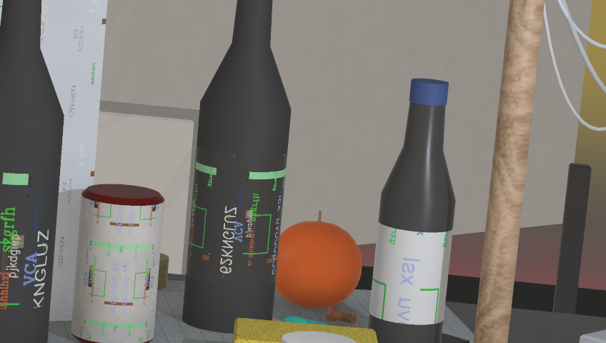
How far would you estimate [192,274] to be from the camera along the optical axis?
1.912 meters

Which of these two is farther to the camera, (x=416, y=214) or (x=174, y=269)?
(x=174, y=269)

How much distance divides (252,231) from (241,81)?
0.407ft

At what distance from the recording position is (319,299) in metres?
1.992

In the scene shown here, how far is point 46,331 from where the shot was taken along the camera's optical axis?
178.3cm

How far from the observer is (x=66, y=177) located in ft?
6.127

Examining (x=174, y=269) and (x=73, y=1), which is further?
(x=174, y=269)

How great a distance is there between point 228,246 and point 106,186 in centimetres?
11.9

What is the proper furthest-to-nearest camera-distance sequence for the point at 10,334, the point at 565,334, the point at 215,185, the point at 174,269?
1. the point at 174,269
2. the point at 565,334
3. the point at 215,185
4. the point at 10,334

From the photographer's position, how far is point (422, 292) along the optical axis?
71.57 inches

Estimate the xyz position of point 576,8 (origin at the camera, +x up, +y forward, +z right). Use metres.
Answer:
(0.512, 7.198, 0.857)

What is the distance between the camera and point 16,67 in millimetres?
1734

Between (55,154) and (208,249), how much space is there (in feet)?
0.649

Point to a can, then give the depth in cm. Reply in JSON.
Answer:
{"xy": [117, 264], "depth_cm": 180.4}

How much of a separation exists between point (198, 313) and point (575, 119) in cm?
548.0

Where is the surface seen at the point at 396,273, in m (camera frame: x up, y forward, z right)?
(-0.081, 1.817, 0.074)

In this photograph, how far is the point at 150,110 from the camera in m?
4.219

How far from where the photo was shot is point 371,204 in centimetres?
672.6
